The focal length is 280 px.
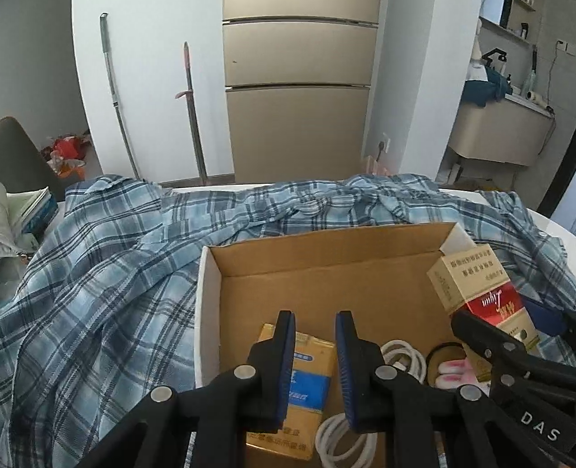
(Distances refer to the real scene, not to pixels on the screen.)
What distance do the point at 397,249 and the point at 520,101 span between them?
4.791 ft

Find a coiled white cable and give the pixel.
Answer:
(347, 444)

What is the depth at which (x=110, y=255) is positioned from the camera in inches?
9.61

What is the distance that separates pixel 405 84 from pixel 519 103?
2.114 ft

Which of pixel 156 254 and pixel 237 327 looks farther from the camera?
pixel 156 254

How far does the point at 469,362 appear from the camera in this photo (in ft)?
0.474

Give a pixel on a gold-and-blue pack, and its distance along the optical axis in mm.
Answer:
(304, 390), 154 mm

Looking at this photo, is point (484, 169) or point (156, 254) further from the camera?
point (484, 169)

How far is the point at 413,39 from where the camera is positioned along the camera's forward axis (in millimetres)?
919

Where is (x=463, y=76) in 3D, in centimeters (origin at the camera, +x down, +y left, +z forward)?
(-72.6, -75.6, 90.9)

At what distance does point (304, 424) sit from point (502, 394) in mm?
111

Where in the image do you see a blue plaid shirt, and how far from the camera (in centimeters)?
[90, 286], 21.0 centimeters

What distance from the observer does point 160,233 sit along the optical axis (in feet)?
0.937

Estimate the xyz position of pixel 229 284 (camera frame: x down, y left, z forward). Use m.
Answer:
(0.044, 0.052, 0.236)

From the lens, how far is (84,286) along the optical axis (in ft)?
0.685

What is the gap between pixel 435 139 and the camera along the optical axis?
1147 millimetres

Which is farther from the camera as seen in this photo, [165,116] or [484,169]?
[484,169]

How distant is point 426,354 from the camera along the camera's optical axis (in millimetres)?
185

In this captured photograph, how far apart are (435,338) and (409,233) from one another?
0.101m

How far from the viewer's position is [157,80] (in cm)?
119.0
